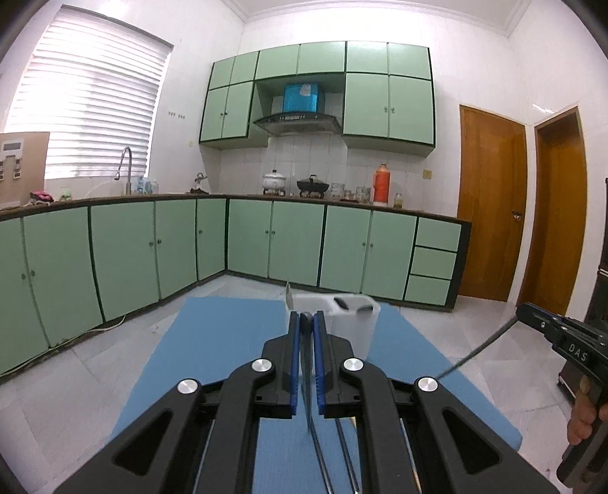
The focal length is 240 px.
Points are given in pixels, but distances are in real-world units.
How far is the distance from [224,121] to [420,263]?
2.266 metres

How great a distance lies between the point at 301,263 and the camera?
2.044 m

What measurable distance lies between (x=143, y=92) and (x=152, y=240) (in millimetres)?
1381

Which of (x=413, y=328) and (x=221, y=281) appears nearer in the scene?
(x=413, y=328)

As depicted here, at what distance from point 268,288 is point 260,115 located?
1753 mm

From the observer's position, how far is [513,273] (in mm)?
1897

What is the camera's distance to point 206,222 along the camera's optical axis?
1926 millimetres

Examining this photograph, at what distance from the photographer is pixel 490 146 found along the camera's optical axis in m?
1.780

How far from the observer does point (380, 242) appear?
1.802m

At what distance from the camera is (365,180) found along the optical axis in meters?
2.258

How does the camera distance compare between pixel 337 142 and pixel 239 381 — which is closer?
pixel 239 381

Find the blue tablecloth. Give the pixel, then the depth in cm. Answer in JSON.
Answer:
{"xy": [211, 365], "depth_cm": 35.5}

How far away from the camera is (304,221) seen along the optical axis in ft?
6.456

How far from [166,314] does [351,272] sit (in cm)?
143.7

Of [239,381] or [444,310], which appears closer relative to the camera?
[239,381]

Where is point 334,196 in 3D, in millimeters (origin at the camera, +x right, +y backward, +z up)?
(253, -1965, 421)

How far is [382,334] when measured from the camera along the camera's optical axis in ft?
1.662

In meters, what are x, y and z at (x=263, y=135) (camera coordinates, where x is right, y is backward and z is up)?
(-0.426, -2.351, 1.194)
